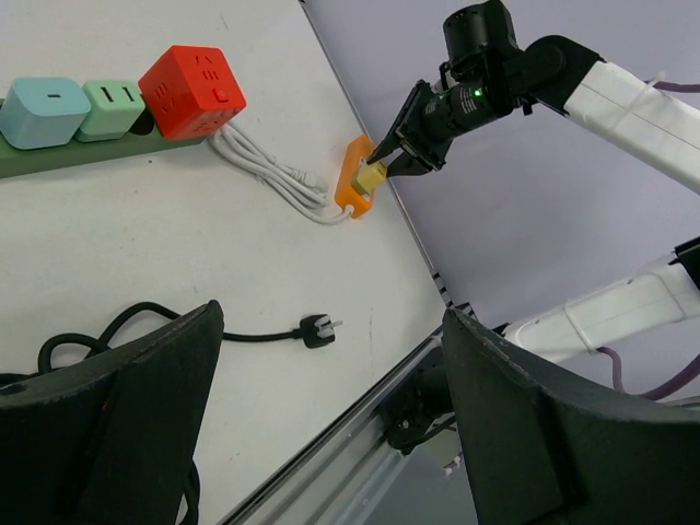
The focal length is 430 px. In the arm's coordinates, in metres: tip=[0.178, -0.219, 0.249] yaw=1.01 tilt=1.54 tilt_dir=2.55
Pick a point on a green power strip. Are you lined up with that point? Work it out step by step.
Green power strip: pixel (144, 139)
Going straight down, the gripper lands at: (73, 436)
Error right in the image ≈ -0.043 m (as if seen from straight overhead; perspective puts the point's pixel right of the landing spot)
Error up in the image ≈ 0.243 m
Image right, in the arm's axes = (cos(yaw), sin(yaw)) = (cos(1.01), sin(1.01)) = (0.532, 0.847)
Image up, in the arm's axes = (-sin(yaw), cos(yaw)) = (-0.847, 0.532)
Move = error right × image right + error up × image up = -0.043 × (0.532, 0.847) + 0.243 × (-0.847, 0.532) = (-0.229, 0.093) m
Target = tip + move = (0.178, -0.219) + (-0.229, 0.093) = (-0.051, -0.126) m
Distance to move = √((-0.229)² + 0.093²) = 0.247 m
Lined up (within 0.02 m)? 0.247 ≥ 0.02, so no
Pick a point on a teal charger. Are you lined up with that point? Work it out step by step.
Teal charger: pixel (45, 109)
Going straight down, the gripper lands at: (73, 436)
Error right in the image ≈ -0.109 m
Error up in the image ≈ 0.166 m
Image right, in the arm's axes = (cos(yaw), sin(yaw)) = (cos(1.01), sin(1.01)) = (0.532, 0.847)
Image up, in the arm's axes = (-sin(yaw), cos(yaw)) = (-0.847, 0.532)
Move = error right × image right + error up × image up = -0.109 × (0.532, 0.847) + 0.166 × (-0.847, 0.532) = (-0.199, -0.004) m
Target = tip + move = (0.178, -0.219) + (-0.199, -0.004) = (-0.021, -0.223) m
Distance to move = √((-0.199)² + (-0.004)²) = 0.199 m
Lined up (within 0.02 m)? 0.199 ≥ 0.02, so no
